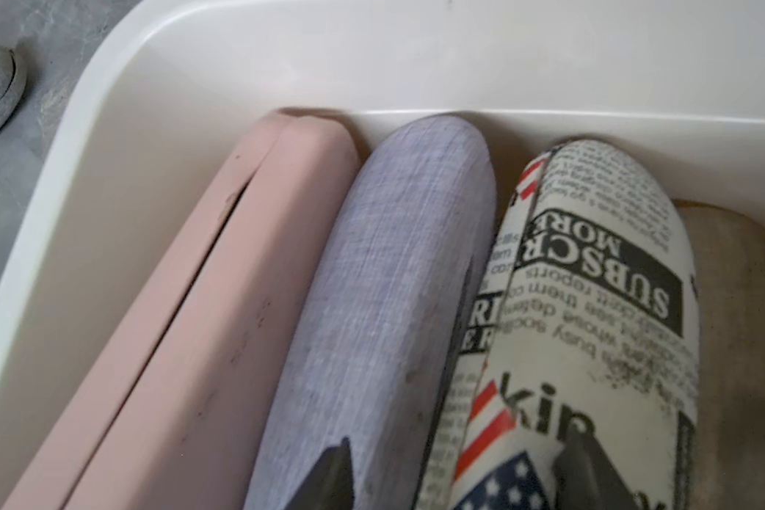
<question>Which way should the gripper drift, left or right, to bump into the tan oblong case @ (745,363)?</question>
<answer>right</answer>
<question>If I poke the tan oblong case @ (745,363) on its left side, will it slide toward the centre of the photo?</question>
<answer>no</answer>
<question>If something struck the tub @ (679,33) on its left as seen in the photo, would the tub @ (679,33) move toward the middle or the edge of the frame?</question>
<answer>the edge</answer>
<question>Sharing only one half of the picture, left or right, which half would mostly show the pink smooth case @ (165,363)?</question>
<answer>left</answer>
